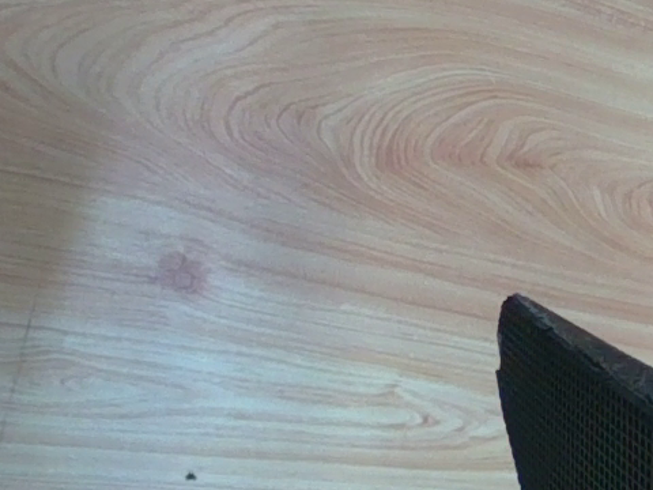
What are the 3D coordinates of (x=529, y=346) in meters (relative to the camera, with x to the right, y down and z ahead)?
(0.030, 0.015, 0.136)

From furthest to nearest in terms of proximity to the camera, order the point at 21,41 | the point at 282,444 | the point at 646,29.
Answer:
the point at 646,29, the point at 282,444, the point at 21,41

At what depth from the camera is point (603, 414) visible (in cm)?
10.9

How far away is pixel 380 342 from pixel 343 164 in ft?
0.195

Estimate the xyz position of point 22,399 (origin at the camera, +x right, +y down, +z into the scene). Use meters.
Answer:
(-0.084, 0.042, 0.238)

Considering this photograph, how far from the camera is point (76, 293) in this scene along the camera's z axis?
24.2cm

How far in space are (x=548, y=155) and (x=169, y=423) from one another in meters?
0.159

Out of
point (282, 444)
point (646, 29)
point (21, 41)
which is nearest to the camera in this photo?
point (21, 41)

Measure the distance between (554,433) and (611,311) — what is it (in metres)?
0.223

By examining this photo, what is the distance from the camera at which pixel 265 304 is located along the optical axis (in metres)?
0.270

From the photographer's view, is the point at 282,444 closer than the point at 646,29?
Yes

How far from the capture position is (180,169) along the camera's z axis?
25.2cm

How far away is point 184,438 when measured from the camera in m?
0.262

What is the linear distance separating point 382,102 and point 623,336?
5.31 inches

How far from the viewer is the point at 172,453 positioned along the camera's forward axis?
261 mm

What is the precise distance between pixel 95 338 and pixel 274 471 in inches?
2.85

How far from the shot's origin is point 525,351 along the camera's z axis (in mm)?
137

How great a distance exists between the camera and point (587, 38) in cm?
31.6

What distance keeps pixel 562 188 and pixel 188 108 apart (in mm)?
141

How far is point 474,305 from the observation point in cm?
30.6

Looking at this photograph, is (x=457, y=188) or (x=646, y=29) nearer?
(x=457, y=188)

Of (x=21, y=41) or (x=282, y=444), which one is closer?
(x=21, y=41)

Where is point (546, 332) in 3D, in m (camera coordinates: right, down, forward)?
(0.031, 0.012, 0.129)
